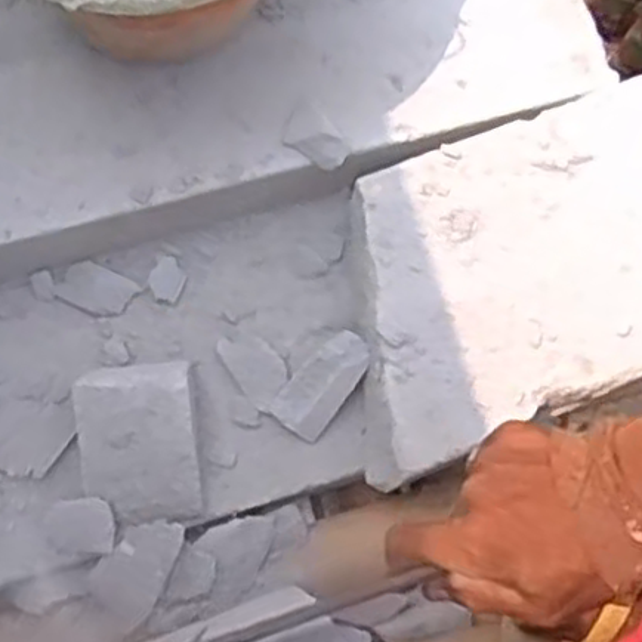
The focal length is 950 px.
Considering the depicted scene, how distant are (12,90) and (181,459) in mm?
282

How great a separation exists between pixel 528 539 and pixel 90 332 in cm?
37.9

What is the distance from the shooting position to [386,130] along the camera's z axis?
2.210ft

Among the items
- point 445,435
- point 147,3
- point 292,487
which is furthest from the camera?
point 292,487

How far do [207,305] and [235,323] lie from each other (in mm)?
25

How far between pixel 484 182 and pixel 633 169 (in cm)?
11.0

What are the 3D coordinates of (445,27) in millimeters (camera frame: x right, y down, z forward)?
(94, -220, 698)

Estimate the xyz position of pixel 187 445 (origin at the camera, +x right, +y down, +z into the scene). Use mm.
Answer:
(-88, 81, 640)

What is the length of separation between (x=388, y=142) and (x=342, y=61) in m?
0.072

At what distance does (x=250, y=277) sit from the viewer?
710 mm

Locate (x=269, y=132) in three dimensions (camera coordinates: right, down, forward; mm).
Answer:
(-36, -134, 667)

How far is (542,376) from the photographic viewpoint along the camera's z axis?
24.74 inches

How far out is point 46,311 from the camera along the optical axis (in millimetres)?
694

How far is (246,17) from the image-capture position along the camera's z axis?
26.72 inches

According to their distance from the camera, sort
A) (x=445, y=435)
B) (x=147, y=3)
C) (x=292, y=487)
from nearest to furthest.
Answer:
(x=147, y=3) < (x=445, y=435) < (x=292, y=487)

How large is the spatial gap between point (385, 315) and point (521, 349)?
0.092 m

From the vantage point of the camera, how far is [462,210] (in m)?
0.655

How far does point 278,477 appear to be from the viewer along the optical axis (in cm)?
67.3

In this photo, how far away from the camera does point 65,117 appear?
65.8 centimetres

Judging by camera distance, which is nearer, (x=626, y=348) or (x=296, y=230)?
(x=626, y=348)

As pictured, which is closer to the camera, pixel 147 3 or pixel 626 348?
pixel 147 3

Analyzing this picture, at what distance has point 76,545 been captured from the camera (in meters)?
0.655
